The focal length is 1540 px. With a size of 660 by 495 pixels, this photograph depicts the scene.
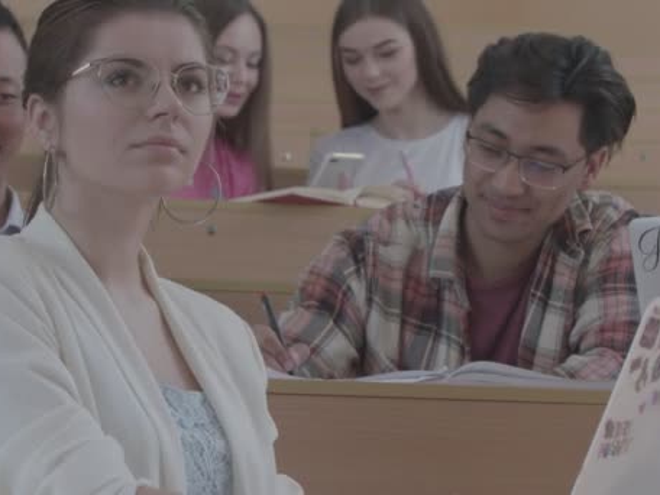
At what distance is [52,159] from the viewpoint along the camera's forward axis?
1.36m

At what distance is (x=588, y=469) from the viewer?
3.18 feet

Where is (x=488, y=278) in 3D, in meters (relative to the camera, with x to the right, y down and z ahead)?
(0.22, 0.04, 2.13)

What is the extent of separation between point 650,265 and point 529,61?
0.64 metres

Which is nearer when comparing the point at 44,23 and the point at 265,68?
the point at 44,23

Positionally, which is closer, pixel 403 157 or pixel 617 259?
pixel 617 259

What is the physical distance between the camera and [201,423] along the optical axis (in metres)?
1.30

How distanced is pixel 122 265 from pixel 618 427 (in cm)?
52

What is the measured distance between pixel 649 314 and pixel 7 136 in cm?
149

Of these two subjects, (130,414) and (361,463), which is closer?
(130,414)

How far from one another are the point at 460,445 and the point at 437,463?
3cm

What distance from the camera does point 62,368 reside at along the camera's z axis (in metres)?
1.18

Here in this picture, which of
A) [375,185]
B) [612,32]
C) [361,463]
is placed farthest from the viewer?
[612,32]

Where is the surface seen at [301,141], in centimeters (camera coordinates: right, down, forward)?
(-9, -32, 471)

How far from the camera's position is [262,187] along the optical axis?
11.6 ft

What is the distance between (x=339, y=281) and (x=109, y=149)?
2.86 feet

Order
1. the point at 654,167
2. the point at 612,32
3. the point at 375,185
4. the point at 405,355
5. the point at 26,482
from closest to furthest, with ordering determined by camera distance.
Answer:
1. the point at 26,482
2. the point at 405,355
3. the point at 375,185
4. the point at 654,167
5. the point at 612,32

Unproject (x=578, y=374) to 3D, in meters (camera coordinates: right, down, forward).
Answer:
(0.32, 0.16, 1.96)

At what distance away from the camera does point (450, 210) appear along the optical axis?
83.9 inches

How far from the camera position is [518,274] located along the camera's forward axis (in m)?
2.12

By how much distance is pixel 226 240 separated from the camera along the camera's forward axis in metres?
2.95

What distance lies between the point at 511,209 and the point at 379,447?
47cm

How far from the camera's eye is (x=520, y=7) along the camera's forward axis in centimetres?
645
